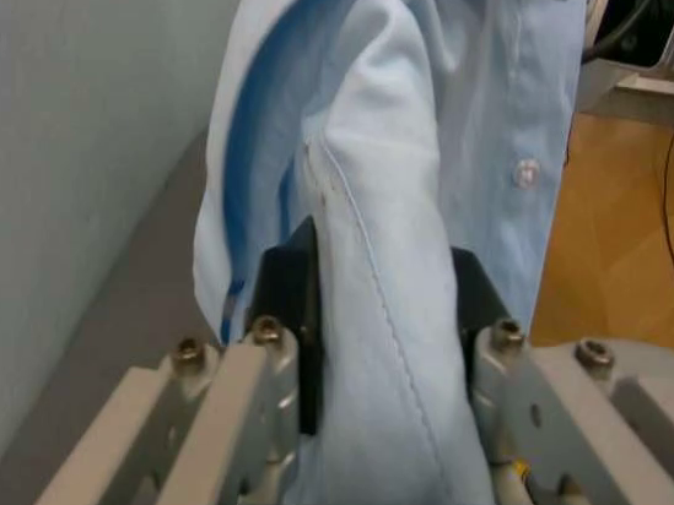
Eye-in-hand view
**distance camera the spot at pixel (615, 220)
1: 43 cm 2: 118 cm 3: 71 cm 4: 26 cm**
2

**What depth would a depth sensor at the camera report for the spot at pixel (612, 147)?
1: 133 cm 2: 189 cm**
1

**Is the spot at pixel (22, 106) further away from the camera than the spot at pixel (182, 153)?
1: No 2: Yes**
1

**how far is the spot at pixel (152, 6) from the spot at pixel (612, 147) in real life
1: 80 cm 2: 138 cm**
2

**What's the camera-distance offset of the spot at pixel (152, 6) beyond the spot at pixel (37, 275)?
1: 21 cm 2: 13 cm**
2

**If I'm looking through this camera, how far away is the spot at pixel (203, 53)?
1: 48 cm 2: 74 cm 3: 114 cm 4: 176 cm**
2

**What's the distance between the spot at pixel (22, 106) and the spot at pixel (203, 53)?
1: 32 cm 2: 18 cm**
1

